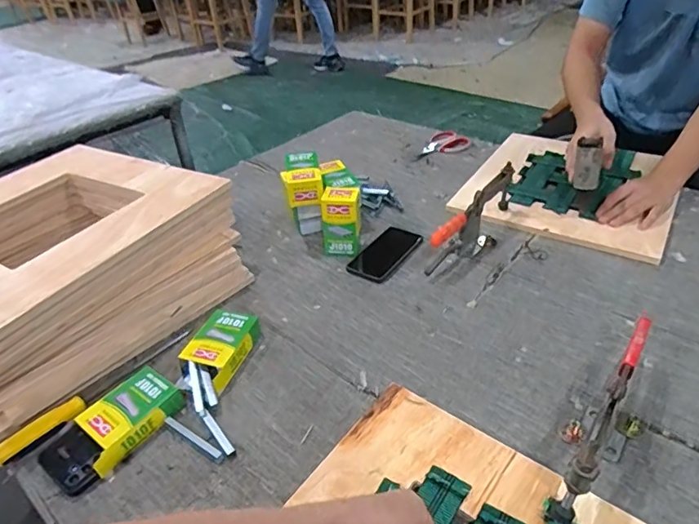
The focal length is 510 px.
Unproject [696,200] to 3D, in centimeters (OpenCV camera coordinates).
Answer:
(70.3, -12.5, 102.9)

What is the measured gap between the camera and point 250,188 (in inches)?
46.43

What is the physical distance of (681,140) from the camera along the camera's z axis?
3.257 feet

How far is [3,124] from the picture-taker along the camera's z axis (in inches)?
52.74

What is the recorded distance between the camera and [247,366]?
74.3 cm

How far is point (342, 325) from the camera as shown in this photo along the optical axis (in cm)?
80.0

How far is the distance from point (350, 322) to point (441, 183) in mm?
494

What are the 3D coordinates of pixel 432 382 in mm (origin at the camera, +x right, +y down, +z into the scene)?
(114, 165, 696)

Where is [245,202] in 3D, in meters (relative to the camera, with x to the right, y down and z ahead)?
(-0.233, -0.134, 1.134)

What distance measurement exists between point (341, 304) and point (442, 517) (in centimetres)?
38.0

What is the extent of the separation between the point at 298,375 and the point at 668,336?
53.3 centimetres

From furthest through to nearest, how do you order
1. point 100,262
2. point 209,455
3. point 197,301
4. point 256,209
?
point 256,209
point 197,301
point 100,262
point 209,455

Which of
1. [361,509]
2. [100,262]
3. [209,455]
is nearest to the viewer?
[361,509]

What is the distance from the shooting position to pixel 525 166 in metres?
1.169

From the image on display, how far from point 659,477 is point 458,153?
2.882 feet

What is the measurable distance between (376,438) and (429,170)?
758 millimetres

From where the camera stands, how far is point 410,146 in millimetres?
1328

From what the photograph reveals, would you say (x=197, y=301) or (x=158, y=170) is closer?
(x=197, y=301)

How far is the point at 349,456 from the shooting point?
1.959ft

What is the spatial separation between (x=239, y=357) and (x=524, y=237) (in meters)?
0.570

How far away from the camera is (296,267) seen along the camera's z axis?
0.932 meters

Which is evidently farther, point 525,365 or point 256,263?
point 256,263

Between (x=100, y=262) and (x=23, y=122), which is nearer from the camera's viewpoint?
(x=100, y=262)
